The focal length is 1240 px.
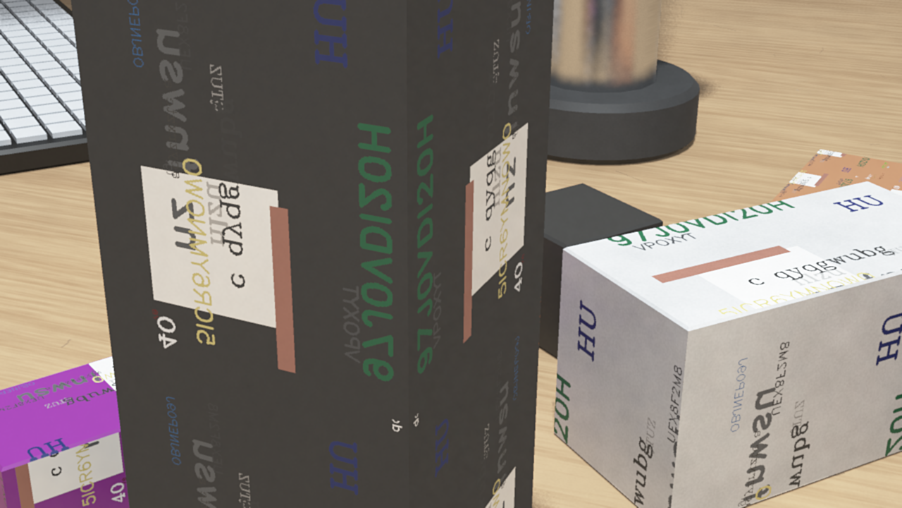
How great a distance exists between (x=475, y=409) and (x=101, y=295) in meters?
0.299

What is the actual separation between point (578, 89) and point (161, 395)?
465 mm

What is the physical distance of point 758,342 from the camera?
0.369 metres

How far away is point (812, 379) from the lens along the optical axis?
1.272 feet

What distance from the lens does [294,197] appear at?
235 mm

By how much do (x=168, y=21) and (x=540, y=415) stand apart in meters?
0.252

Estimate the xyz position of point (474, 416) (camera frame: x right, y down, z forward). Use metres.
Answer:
(0.005, 0.036, 0.278)

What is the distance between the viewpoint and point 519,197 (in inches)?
10.99

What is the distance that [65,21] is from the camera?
91.1 centimetres

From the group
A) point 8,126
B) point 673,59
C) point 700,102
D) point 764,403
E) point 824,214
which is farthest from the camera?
point 673,59

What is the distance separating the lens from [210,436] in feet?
0.879

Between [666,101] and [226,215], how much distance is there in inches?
18.79

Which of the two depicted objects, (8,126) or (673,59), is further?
(673,59)

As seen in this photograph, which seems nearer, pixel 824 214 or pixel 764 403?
pixel 764 403

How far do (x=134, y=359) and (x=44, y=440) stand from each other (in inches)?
4.05

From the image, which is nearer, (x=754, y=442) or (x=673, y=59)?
(x=754, y=442)

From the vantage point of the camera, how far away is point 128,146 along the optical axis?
0.247 m

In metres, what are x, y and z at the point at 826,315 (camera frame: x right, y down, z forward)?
(0.115, 0.019, 0.380)

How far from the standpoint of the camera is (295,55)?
0.223 metres

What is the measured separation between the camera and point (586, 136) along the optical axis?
2.228ft

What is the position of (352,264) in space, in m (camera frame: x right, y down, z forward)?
(-0.019, 0.002, 0.235)

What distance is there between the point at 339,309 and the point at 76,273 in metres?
0.344

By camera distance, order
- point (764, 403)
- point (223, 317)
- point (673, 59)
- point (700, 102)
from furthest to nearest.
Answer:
point (673, 59), point (700, 102), point (764, 403), point (223, 317)
